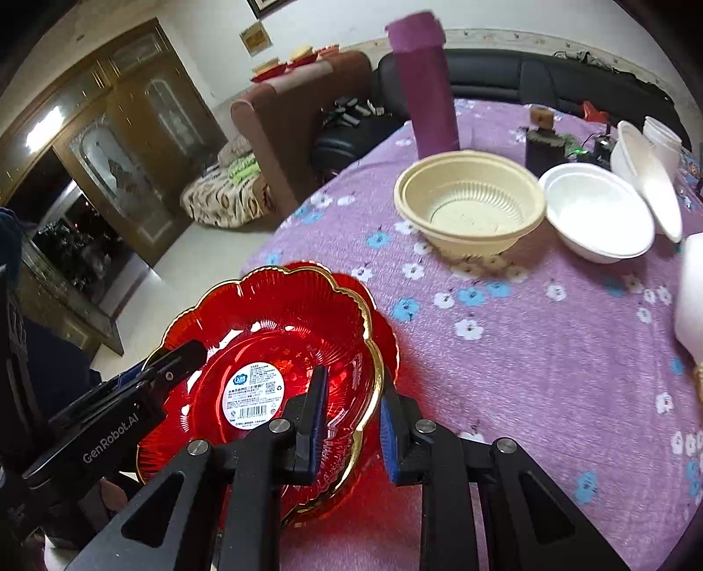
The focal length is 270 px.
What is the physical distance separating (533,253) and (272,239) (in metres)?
0.297

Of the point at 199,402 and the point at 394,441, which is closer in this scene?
the point at 394,441

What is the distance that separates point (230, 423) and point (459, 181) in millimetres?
311

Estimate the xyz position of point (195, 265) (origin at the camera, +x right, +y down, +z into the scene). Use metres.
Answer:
(-1.256, -0.315, 1.967)

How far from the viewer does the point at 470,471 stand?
0.199 feet

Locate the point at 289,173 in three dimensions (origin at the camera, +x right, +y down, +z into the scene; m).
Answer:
(-0.290, -0.648, 1.221)

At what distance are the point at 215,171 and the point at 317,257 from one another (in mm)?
2376

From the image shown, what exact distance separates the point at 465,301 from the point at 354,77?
168.7 centimetres

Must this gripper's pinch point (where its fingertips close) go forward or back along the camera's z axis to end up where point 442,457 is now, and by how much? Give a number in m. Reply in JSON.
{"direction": "back", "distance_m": 0.068}

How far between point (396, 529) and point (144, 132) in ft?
10.796

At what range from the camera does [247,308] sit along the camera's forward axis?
18.4 centimetres

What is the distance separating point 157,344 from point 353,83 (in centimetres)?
218.9

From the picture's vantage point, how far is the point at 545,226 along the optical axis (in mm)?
215

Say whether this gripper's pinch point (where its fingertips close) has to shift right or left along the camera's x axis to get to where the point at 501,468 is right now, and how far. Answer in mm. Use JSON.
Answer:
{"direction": "right", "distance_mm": 40}

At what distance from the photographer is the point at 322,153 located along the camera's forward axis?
1190 millimetres

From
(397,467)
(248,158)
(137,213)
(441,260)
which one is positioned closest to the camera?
(397,467)

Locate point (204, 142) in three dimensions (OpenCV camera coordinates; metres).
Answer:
(-1.650, -1.868, 2.402)

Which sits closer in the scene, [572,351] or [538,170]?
[572,351]

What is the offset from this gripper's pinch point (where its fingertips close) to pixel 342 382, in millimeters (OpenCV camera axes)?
(-4, 6, 11)

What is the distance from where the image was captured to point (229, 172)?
1.761 m

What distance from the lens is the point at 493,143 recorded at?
1.076ft

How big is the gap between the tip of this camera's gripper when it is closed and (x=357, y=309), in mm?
35

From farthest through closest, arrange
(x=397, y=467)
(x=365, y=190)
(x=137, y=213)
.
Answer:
(x=137, y=213) > (x=365, y=190) > (x=397, y=467)

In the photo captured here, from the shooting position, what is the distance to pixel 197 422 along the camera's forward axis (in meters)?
0.145

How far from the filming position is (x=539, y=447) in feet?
0.404

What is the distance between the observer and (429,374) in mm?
180

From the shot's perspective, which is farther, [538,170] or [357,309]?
[538,170]
